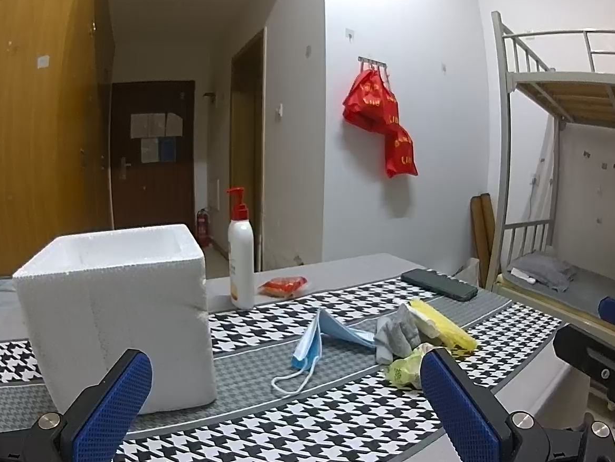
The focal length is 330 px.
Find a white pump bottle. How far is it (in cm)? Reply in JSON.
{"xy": [242, 258], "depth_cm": 51.6}
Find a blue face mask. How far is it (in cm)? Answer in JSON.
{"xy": [308, 345], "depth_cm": 38.1}
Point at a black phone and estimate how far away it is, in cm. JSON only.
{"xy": [438, 285], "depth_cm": 61.5}
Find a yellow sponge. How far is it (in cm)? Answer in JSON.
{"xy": [444, 324], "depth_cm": 39.6}
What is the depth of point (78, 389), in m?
0.25
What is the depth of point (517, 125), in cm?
188.2
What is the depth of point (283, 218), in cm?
208.0
